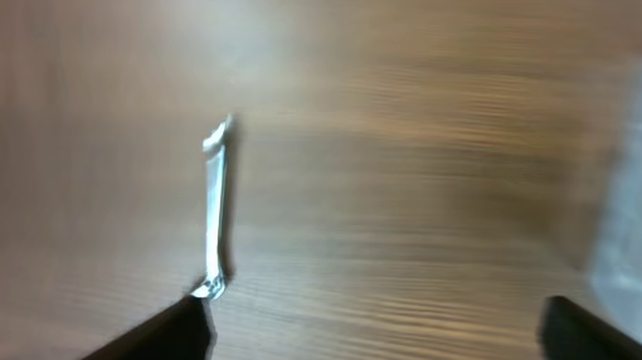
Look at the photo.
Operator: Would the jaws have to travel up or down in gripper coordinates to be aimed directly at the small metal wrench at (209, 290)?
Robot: down
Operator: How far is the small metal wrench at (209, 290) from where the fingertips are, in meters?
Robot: 0.260 m
